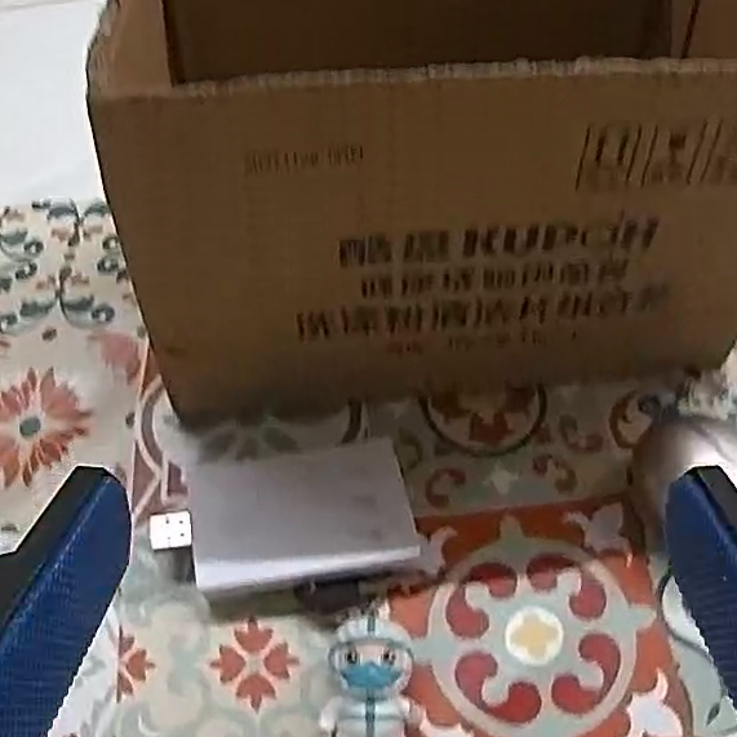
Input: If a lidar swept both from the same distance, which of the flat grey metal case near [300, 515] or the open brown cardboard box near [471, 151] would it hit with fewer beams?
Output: the flat grey metal case
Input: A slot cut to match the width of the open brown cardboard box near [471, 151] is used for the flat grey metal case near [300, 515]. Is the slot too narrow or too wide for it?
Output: too wide
